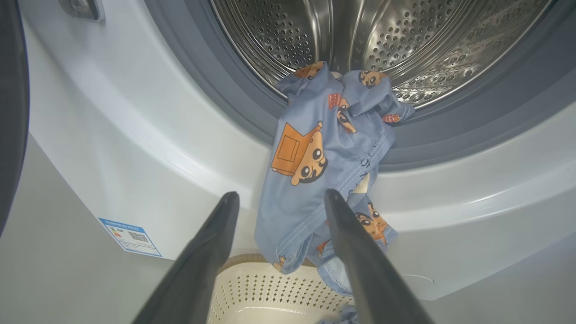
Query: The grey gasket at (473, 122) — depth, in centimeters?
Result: 19.6 centimeters.
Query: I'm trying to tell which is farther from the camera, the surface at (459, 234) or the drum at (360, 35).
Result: The drum at (360, 35).
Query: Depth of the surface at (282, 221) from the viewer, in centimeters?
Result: 18.9 centimeters.
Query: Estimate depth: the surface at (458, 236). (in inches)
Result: 9.8 inches.
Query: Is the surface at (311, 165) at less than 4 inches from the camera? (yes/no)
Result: No.
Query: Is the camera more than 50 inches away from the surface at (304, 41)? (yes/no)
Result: No.
